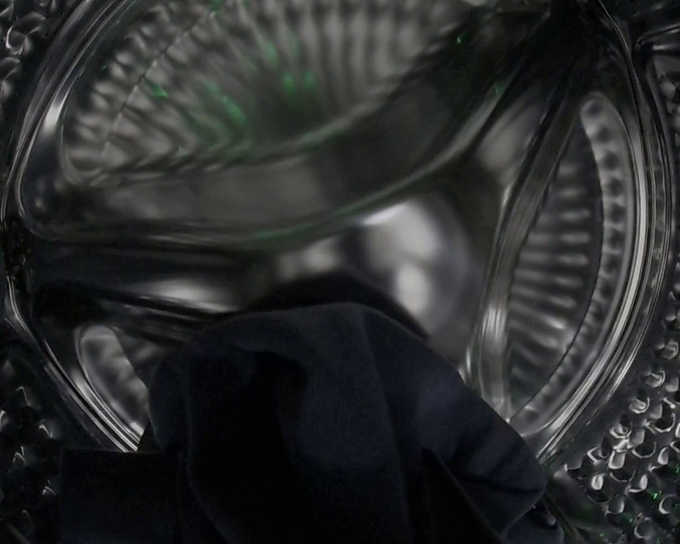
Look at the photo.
camera range to the spot at pixel [597, 517]: 12 cm
camera range to the spot at pixel [631, 456]: 12 cm
camera range to the spot at pixel [587, 514]: 13 cm
camera range to the spot at pixel [572, 521]: 14 cm
3D distance between the spot at pixel [587, 514] and the spot at pixel [597, 517]: 1 cm
dist the spot at pixel [631, 456] to the spot at pixel [572, 521]: 8 cm
